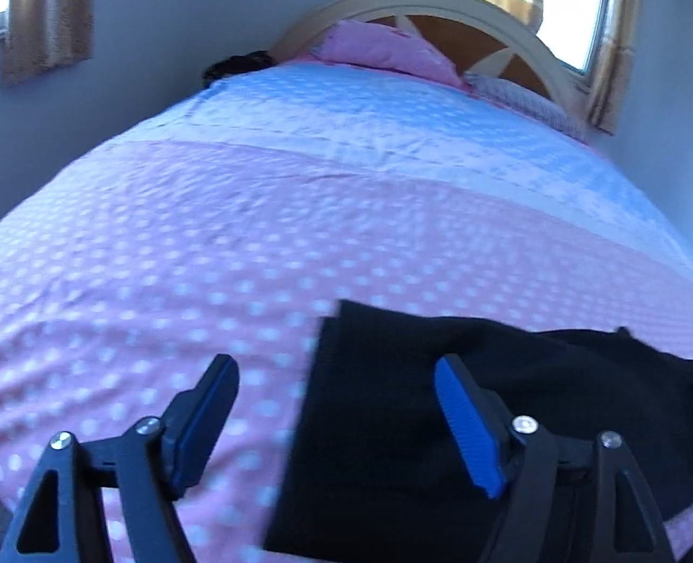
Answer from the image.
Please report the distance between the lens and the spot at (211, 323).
175 mm
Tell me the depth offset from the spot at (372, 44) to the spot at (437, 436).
-949 mm
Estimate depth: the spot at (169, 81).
1288 mm
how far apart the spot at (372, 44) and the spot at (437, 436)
1398 mm
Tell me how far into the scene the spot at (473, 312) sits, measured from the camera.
221 mm
